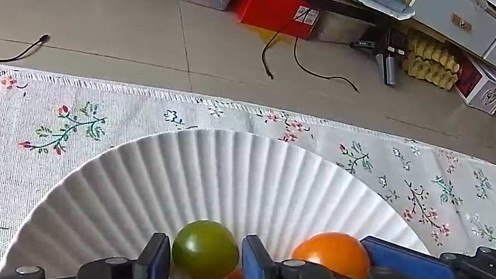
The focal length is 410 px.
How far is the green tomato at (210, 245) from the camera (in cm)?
16.1
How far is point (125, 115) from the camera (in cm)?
24.0
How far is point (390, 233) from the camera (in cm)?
19.5
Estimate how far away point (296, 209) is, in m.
0.200
